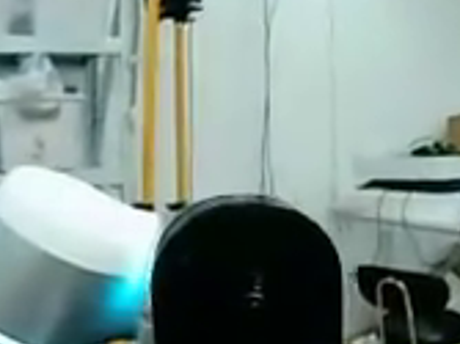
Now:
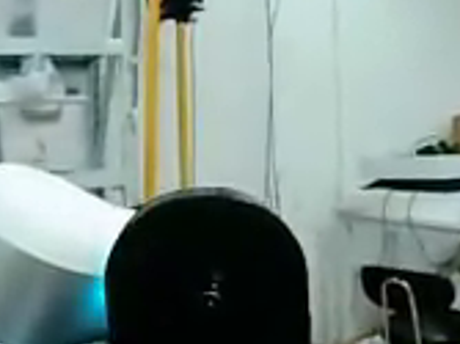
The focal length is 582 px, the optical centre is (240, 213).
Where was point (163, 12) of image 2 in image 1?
[162, 11]
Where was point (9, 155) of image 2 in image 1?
[9, 153]
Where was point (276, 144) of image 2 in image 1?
[272, 143]
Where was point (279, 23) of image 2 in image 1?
[276, 23]
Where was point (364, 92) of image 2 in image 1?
[360, 92]
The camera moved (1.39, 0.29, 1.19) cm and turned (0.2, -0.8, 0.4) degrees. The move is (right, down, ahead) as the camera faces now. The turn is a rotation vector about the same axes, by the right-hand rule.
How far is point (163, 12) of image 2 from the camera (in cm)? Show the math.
Same point in image 1: (162, 11)
Lens distortion: too large to triangulate
Estimated depth ≈ 189.6 cm
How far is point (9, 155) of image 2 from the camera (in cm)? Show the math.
Same point in image 1: (9, 153)
Lens distortion: too large to triangulate
Estimated depth ≈ 157.5 cm
